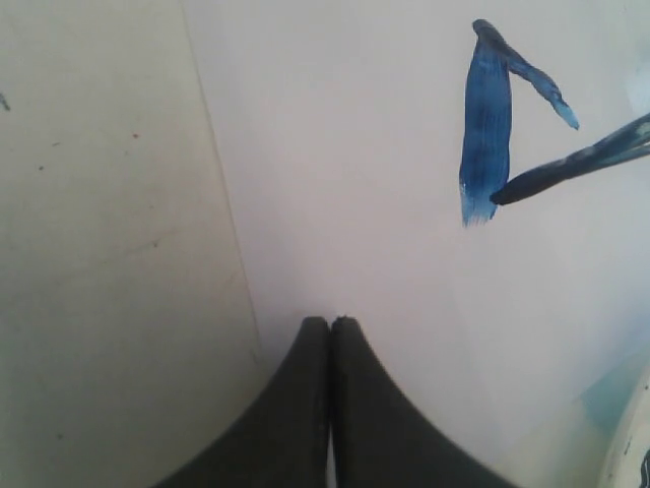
<question>Give the pixel coordinates of the blue-stained bristles.</question>
<answer>569,169</answer>
<question>How far is the surface at 318,183 away from the surface at 233,160? Tell me briefly.</question>
<answer>Roughly 0.027 m.</answer>
<question>At which pixel can you see the paper, and how far away, in m?</question>
<answer>345,154, 0.157 m</answer>
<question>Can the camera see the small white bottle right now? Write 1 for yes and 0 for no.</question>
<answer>0</answer>
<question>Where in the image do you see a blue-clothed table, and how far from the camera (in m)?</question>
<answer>There isn't a blue-clothed table in this view.</answer>
<question>How much farther from the viewer is the surface at 612,260 than the surface at 375,188? Tell me briefly.</question>
<answer>It's 0.078 m farther away.</answer>
